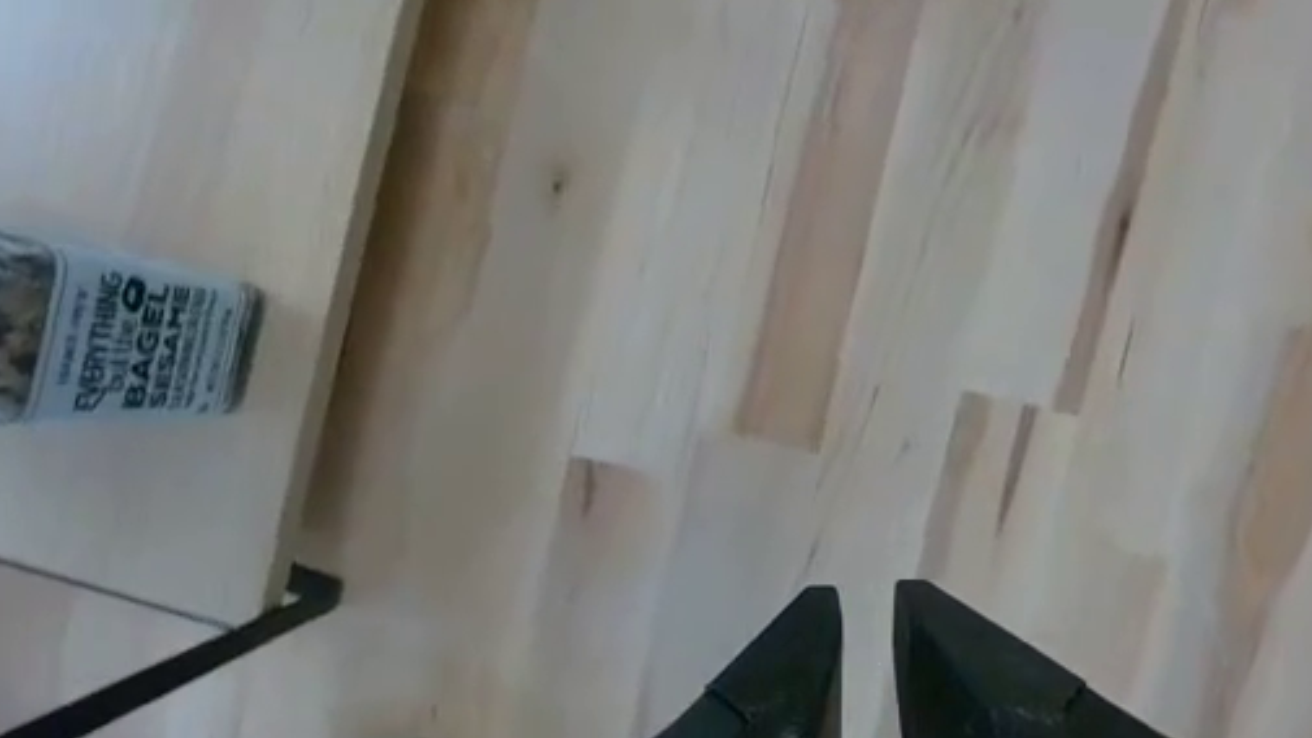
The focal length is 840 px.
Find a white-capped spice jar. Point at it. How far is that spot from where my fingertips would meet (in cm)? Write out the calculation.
Where the fingertips would meet: pixel (858, 619), depth ≈ 11.0 cm
White-capped spice jar: pixel (89, 333), depth ≈ 19.7 cm
Forward = object depth - fingertip depth = 19.7 - 11.0 = 8.7 cm
Right of the fingertips ≈ -17.4 cm
Down from the fingertips ≈ -5.2 cm
Straight-line distance = sqrt(forward^2 + right^2 + down^2) = sqrt(8.7^2 + (-17.4)^2 + (-5.2)^2) = 20.1 cm
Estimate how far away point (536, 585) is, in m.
0.308
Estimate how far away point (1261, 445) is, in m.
0.295
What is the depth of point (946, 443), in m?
0.298
